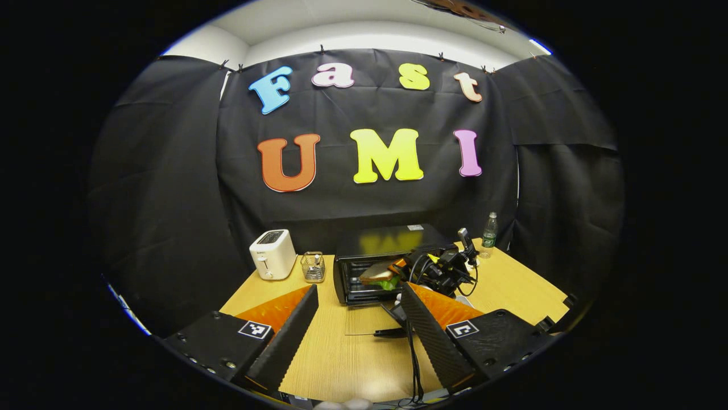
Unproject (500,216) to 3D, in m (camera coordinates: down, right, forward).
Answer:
(0.044, 0.808, 0.835)

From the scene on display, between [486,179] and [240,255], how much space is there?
1.378m

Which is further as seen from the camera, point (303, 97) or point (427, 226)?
point (303, 97)

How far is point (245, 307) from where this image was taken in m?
0.381

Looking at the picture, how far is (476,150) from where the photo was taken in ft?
2.469

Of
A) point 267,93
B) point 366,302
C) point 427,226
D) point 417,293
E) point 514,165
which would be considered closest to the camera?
point 417,293

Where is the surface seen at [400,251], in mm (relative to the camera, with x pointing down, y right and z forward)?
(111, 90, 402)

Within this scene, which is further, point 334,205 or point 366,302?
point 334,205

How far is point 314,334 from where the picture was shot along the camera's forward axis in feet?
1.076

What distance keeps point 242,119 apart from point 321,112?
406mm

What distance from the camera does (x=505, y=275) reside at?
43.3 cm

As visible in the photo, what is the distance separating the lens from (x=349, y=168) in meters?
0.759

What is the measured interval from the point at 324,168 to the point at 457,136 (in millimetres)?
669

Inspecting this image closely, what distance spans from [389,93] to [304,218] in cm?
79.0

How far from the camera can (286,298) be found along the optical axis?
0.360 feet

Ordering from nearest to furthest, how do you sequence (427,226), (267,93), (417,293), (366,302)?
(417,293) < (366,302) < (427,226) < (267,93)

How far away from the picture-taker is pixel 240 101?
0.613 meters

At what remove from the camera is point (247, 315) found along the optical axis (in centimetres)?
7.7

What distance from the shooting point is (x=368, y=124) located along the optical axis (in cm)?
74.3

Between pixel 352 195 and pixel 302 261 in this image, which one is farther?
pixel 352 195

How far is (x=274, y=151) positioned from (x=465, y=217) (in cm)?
99.2

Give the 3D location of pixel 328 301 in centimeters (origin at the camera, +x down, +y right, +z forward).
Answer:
(30.2, -9.7, 45.8)

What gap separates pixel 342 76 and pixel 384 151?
0.503 metres
